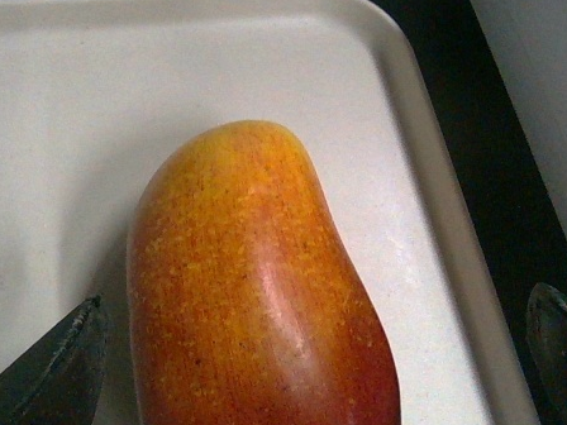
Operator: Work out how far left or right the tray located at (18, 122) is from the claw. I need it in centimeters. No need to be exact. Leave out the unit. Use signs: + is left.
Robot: 9
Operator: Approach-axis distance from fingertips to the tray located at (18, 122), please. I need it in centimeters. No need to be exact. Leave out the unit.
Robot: 8
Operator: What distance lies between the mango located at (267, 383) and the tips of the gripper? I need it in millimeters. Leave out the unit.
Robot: 16
